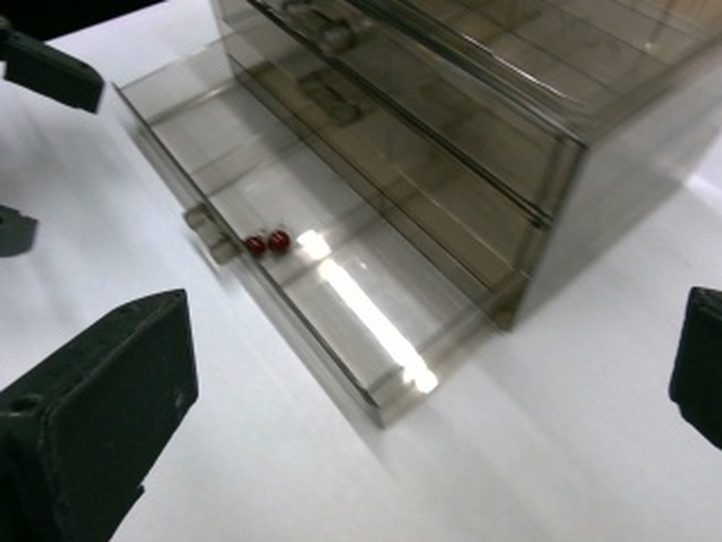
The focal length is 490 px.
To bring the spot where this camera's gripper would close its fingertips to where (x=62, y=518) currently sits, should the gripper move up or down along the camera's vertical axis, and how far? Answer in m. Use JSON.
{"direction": "down", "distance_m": 0.023}

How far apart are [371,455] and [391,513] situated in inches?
0.83

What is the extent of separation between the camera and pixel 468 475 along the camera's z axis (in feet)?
0.572

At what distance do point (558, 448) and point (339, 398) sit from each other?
0.277 feet

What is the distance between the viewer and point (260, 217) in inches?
9.76

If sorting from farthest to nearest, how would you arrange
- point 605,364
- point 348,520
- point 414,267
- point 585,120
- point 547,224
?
point 414,267 → point 605,364 → point 348,520 → point 547,224 → point 585,120

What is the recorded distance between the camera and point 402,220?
0.226 meters

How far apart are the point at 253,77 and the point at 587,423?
254mm

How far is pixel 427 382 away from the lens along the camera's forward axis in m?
0.194

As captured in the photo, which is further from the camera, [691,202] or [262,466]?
[691,202]

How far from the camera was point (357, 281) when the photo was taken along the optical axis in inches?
8.80

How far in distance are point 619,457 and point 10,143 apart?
1.151 ft

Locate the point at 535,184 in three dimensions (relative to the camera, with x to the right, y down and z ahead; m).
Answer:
(0.051, -0.025, 0.139)

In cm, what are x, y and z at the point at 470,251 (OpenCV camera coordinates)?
(4.3, -0.8, 19.1)

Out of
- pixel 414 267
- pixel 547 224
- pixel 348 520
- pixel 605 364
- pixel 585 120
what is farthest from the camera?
pixel 414 267

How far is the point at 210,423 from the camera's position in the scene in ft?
0.630

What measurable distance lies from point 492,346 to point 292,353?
83mm

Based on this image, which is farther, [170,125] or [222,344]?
[170,125]

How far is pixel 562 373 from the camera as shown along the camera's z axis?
7.57 inches

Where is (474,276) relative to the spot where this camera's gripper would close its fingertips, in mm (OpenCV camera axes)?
(32, -4, 87)

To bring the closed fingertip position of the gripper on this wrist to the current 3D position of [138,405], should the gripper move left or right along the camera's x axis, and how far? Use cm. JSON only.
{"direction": "left", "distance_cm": 4.8}

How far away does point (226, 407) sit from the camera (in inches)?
7.68

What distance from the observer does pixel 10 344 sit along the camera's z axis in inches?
8.59

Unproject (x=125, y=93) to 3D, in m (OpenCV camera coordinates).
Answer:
(-0.126, -0.095, 0.269)

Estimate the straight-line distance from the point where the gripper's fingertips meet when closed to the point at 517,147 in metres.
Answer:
0.057

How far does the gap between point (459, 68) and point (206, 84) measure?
8.16 inches

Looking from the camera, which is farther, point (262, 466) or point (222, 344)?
point (222, 344)
